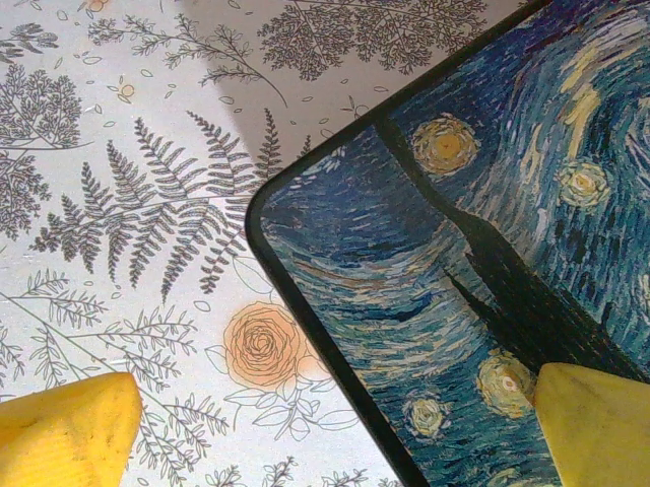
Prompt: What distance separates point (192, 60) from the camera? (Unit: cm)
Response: Roughly 22.0 cm.

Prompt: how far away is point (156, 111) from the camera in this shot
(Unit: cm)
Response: Point (156, 111) sits about 21.7 cm away.

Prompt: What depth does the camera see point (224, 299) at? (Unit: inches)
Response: Depth: 7.6 in.

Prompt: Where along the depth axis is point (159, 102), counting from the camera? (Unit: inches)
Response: Roughly 8.6 in from the viewpoint.

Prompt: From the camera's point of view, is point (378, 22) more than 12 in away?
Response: No

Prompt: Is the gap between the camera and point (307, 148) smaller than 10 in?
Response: Yes

